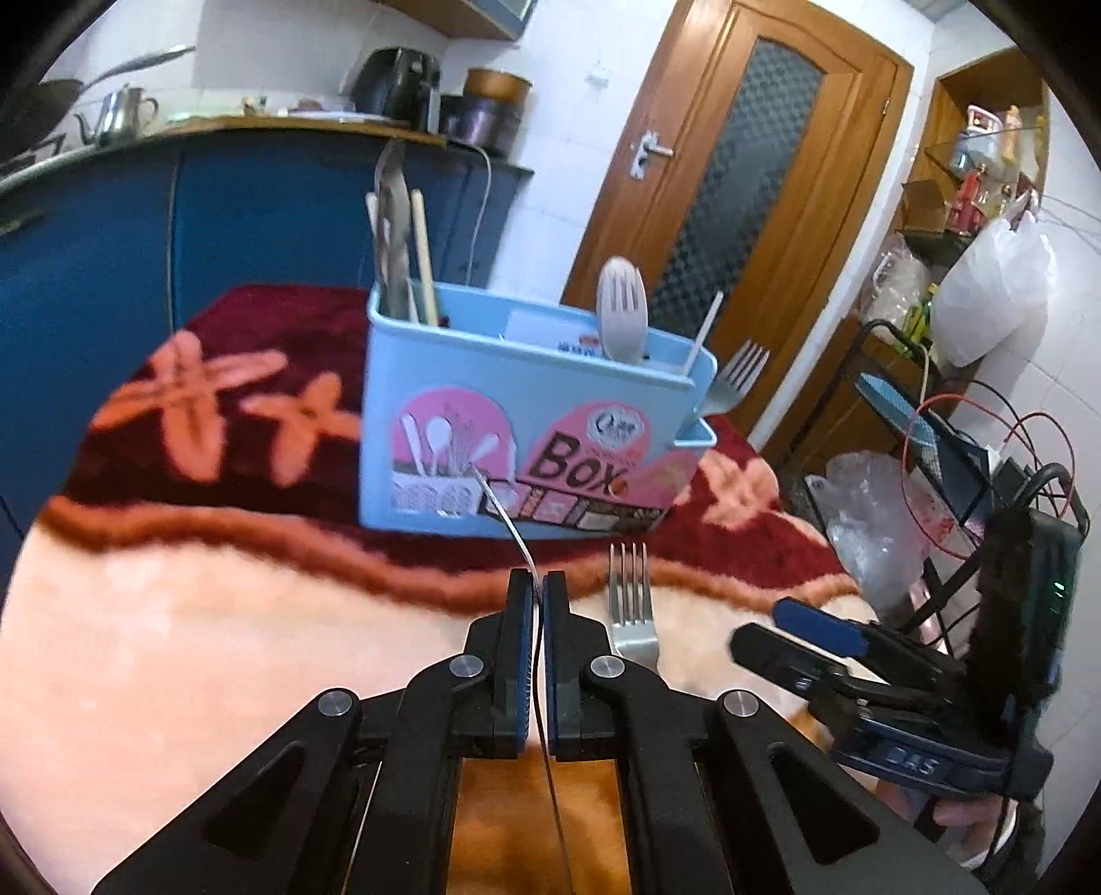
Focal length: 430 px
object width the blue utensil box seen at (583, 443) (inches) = 4.8
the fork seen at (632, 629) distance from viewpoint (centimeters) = 19.5
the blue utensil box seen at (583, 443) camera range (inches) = 7.6
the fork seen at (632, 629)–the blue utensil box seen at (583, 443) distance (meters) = 0.094
